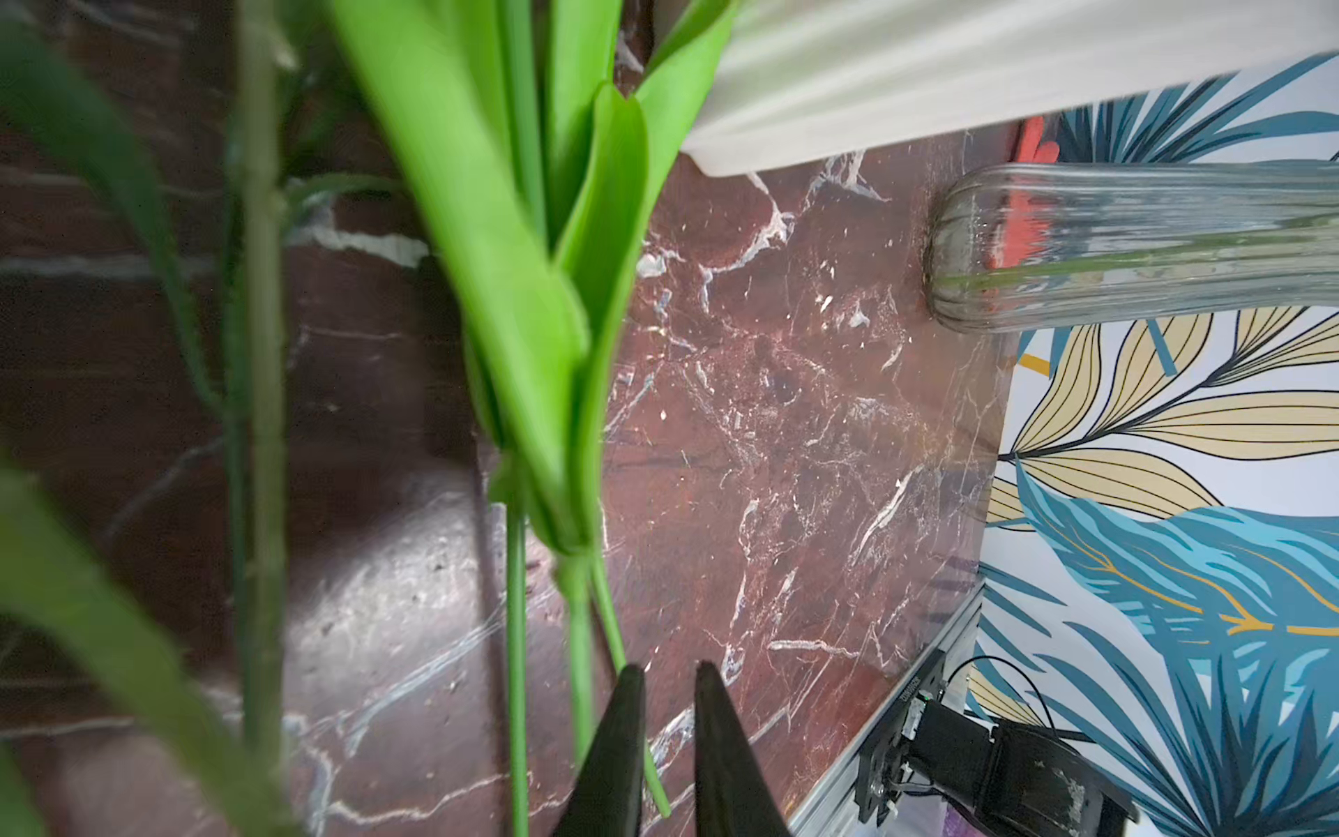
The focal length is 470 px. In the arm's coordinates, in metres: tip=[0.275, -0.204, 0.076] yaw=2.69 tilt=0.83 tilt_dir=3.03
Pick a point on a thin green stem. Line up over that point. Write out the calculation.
Thin green stem: pixel (609, 615)
Going straight down, the gripper lands at: (528, 575)
Offset right in the image ~ 0.031 m
Offset up in the image ~ -0.029 m
Image right, in the arm's axes = (cos(yaw), sin(yaw)) = (cos(2.69), sin(2.69)) = (-0.900, 0.436)
Image up, in the arm's axes = (-sin(yaw), cos(yaw)) = (-0.436, -0.900)
Move = offset right * image right + offset up * image up = 0.031 * (-0.900, 0.436) + (-0.029) * (-0.436, -0.900) = (-0.015, 0.040) m
Goal = tip + move = (0.275, -0.204) + (-0.015, 0.040) = (0.260, -0.164) m
Distance to move = sqrt((-0.015)**2 + 0.040**2) = 0.043 m
Lined up to begin with (within 0.02 m)? 0.043 >= 0.02, so no
